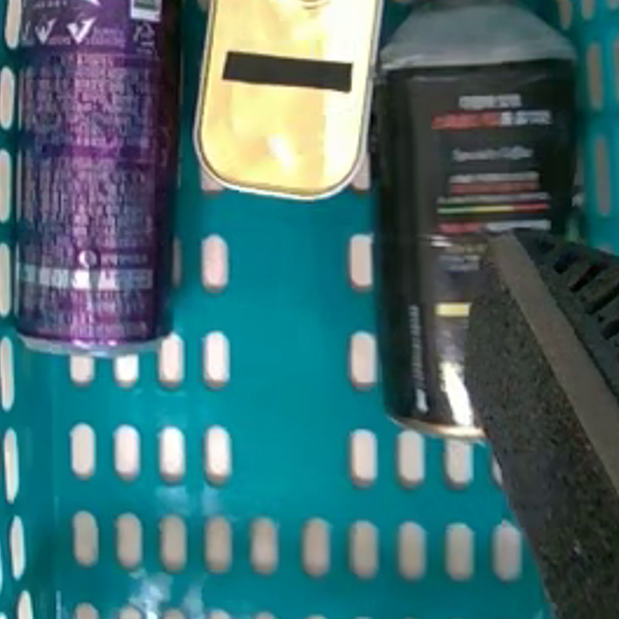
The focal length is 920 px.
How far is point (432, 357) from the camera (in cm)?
27.8
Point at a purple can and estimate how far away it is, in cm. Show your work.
Position in the image: (99, 38)
Edges: (22, 122), (177, 125)
Apparent size = √((177 - 22)² + (125 - 122)²) = 155 px
Physical size ≈ 5.1 cm
Depth = focal length × physical size / apparent size = 920 × 5.1 / 155 = 30.3 cm
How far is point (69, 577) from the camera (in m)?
0.35
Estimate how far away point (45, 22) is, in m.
0.29
